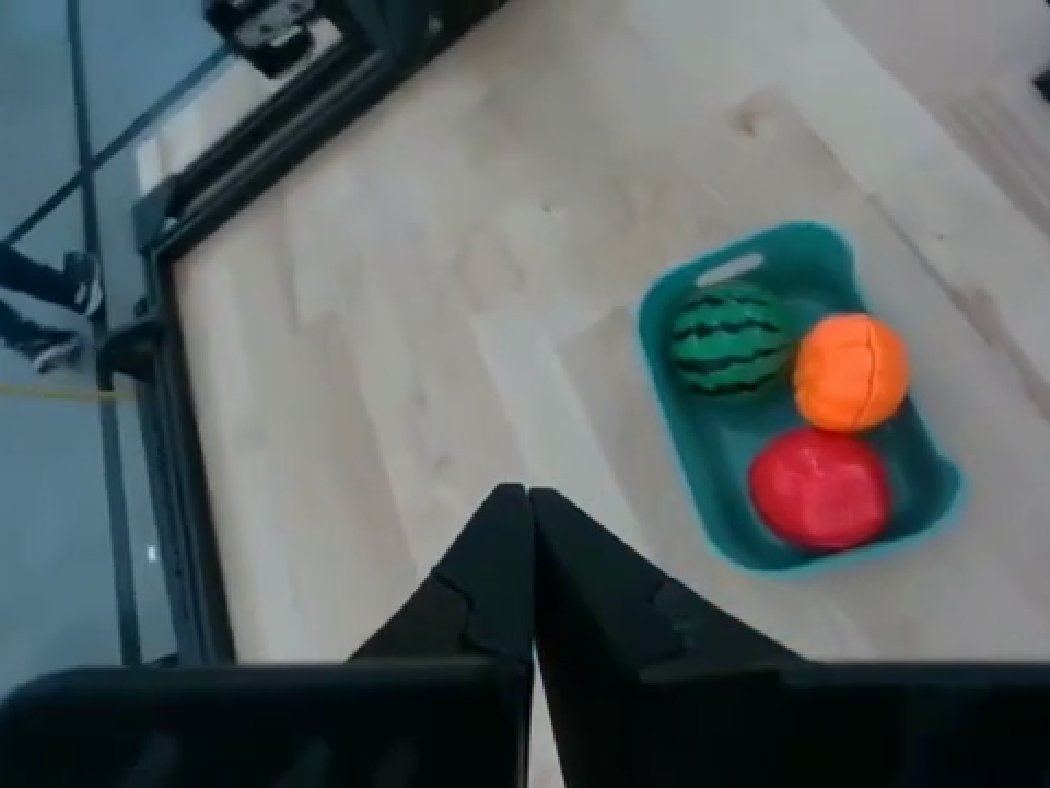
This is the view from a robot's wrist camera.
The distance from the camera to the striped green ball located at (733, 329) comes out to 0.330 metres.
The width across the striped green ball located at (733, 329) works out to 0.056 metres.
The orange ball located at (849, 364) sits 0.298 metres from the camera.
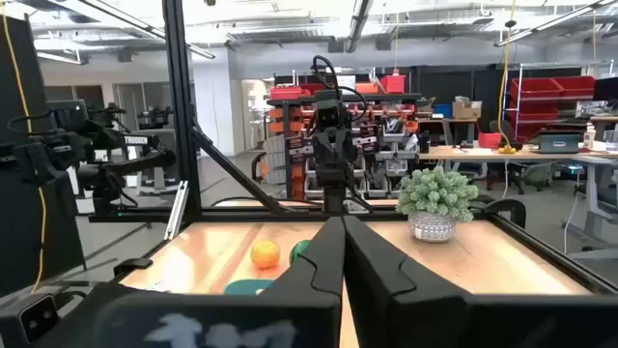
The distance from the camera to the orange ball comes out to 0.533 metres.
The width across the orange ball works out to 0.047 metres.
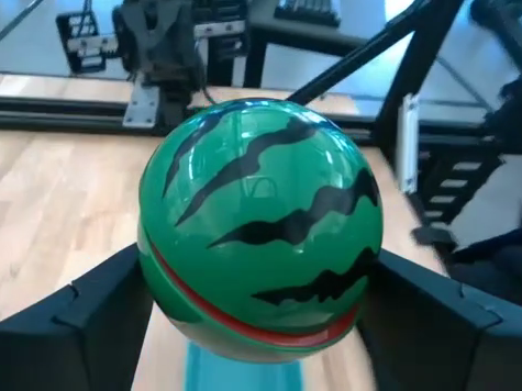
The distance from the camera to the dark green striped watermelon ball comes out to 0.071 metres.
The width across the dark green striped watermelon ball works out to 0.056 metres.
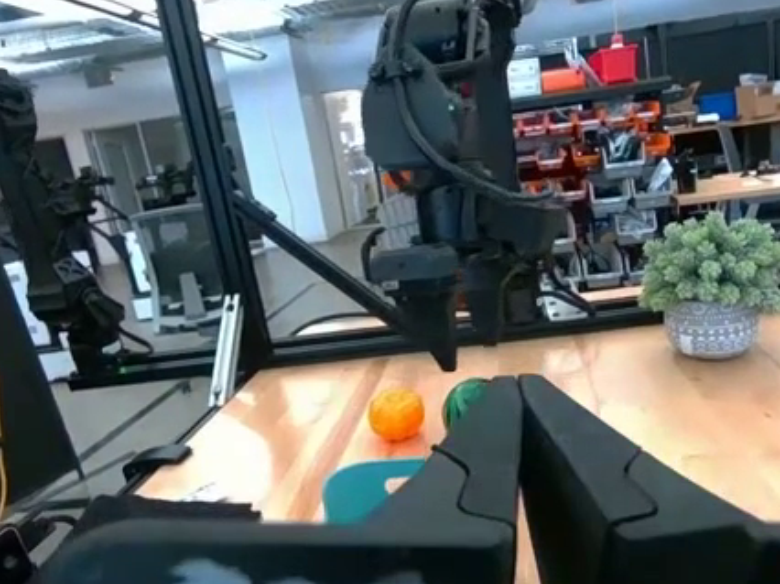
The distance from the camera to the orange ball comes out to 0.533 metres.
